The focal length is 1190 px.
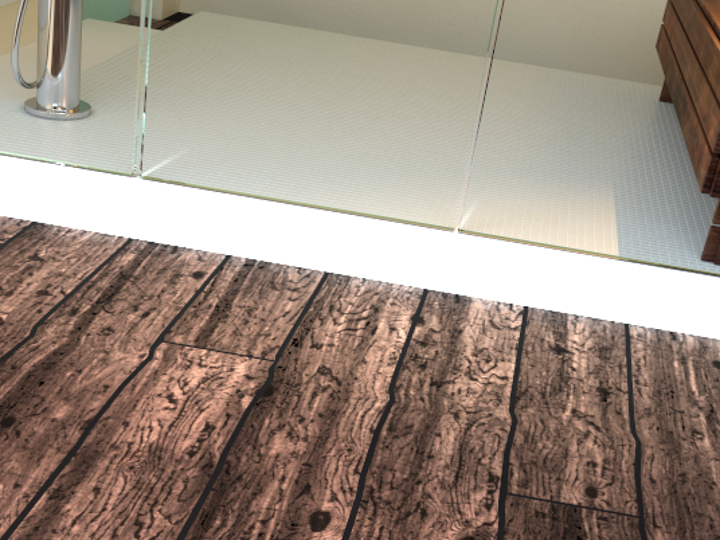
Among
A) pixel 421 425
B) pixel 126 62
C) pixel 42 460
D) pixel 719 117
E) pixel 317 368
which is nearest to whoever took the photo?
pixel 42 460

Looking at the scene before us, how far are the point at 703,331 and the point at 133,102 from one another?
126 cm

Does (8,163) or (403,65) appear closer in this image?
(403,65)

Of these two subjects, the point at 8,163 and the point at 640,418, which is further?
the point at 8,163

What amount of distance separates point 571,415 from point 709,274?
569 mm

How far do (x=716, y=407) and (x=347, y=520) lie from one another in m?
0.82

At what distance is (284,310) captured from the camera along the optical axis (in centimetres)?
231

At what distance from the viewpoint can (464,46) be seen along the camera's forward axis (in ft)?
7.56

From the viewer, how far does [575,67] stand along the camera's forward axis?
228cm

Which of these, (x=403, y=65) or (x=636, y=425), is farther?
(x=403, y=65)

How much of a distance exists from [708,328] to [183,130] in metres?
1.16

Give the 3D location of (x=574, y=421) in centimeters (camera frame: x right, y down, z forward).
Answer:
(37, 26, 204)

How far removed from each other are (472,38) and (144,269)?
797 millimetres

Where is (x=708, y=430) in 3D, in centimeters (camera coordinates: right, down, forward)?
(61, 28, 206)

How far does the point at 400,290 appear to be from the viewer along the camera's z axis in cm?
248

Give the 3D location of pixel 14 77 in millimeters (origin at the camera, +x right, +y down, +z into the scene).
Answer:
(-705, -394, 2489)

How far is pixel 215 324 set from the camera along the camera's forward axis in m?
2.22

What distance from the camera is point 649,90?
7.46ft

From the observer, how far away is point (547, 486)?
1.83 m

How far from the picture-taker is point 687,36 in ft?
7.29

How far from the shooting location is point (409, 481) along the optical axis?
70.9 inches

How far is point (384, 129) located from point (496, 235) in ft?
1.04

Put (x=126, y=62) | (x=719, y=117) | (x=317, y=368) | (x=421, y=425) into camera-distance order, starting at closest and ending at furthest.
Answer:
(x=421, y=425) < (x=317, y=368) < (x=719, y=117) < (x=126, y=62)
